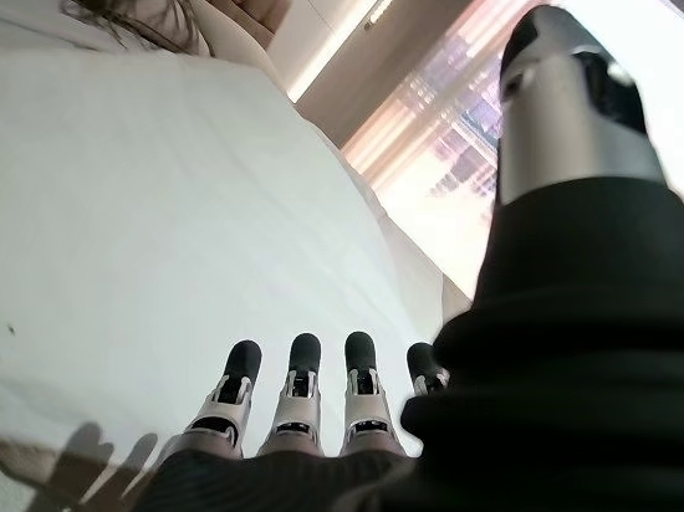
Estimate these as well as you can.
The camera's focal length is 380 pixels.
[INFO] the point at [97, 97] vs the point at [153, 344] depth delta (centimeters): 16.8
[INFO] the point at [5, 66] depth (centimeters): 41.7
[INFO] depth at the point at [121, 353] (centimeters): 30.2
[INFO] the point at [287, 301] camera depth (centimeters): 48.8
